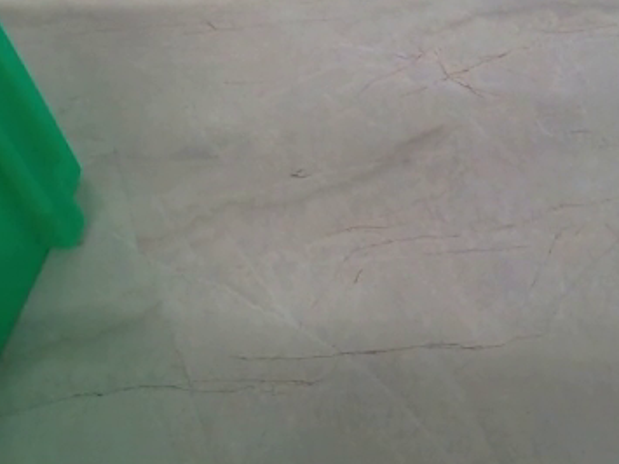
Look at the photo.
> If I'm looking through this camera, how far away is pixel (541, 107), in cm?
About 20.5 centimeters.
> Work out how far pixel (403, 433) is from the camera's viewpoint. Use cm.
About 15.5 centimeters.
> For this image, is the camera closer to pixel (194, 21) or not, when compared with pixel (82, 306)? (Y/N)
N.
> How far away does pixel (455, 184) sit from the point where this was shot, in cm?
About 19.3 centimeters.
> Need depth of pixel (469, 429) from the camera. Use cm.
About 15.4 centimeters.
